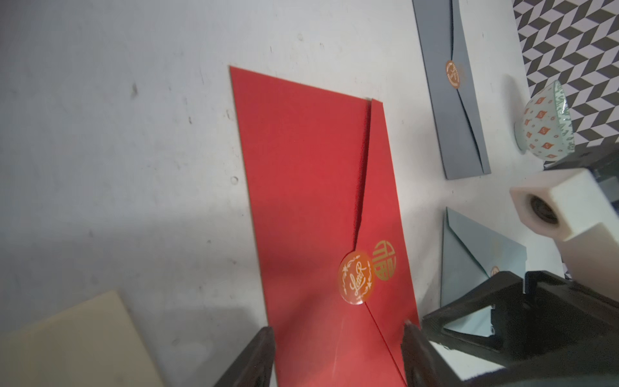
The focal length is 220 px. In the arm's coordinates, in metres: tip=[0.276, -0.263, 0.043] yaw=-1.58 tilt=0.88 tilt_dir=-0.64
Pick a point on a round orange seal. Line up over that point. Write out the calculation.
Round orange seal: at (355, 278)
Where the gripper would land: (298, 315)
Offset right in the image: about 0.041 m
Offset up in the image: about 0.015 m
Image right, in the arm's axes = (cos(yaw), sin(yaw)) = (cos(-1.58), sin(-1.58)) = (-0.009, -1.000)
Image up, in the arm's axes = (-sin(yaw), cos(yaw)) = (1.000, -0.009)
Move = offset right * image right + offset up * image up = 0.041 * (-0.009, -1.000) + 0.015 * (1.000, -0.009) = (0.015, -0.041) m
Goal = tip + move = (0.276, -0.263) + (0.015, -0.041) = (0.291, -0.304) m
Distance to move = sqrt(0.015^2 + (-0.041)^2) = 0.044 m
Lined up to begin with (within 0.02 m)? 0.044 >= 0.02, so no
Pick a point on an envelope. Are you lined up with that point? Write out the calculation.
Envelope: at (317, 152)
Where the gripper would land: (298, 315)
Offset right in the image: about 0.008 m
Offset up in the image: about 0.089 m
Image right, in the arm's axes = (cos(yaw), sin(yaw)) = (cos(-1.58), sin(-1.58)) = (-0.009, -1.000)
Image up, in the arm's axes = (-sin(yaw), cos(yaw)) = (1.000, -0.009)
Move = offset right * image right + offset up * image up = 0.008 * (-0.009, -1.000) + 0.089 * (1.000, -0.009) = (0.089, -0.009) m
Goal = tip + move = (0.276, -0.263) + (0.089, -0.009) = (0.365, -0.272) m
Distance to move = sqrt(0.089^2 + (-0.009)^2) = 0.089 m
Lined up (within 0.02 m)? 0.089 >= 0.02, so no
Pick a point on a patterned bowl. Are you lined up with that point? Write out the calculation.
Patterned bowl: at (545, 134)
Where the gripper would land: (298, 315)
Offset right in the image: about 0.370 m
Offset up in the image: about 0.194 m
Image right, in the arm's axes = (cos(yaw), sin(yaw)) = (cos(-1.58), sin(-1.58)) = (-0.009, -1.000)
Image up, in the arm's axes = (-sin(yaw), cos(yaw)) = (1.000, -0.009)
Move = offset right * image right + offset up * image up = 0.370 * (-0.009, -1.000) + 0.194 * (1.000, -0.009) = (0.191, -0.372) m
Goal = tip + move = (0.276, -0.263) + (0.191, -0.372) = (0.467, -0.635) m
Distance to move = sqrt(0.191^2 + (-0.372)^2) = 0.418 m
Lined up (within 0.02 m)? 0.418 >= 0.02, so no
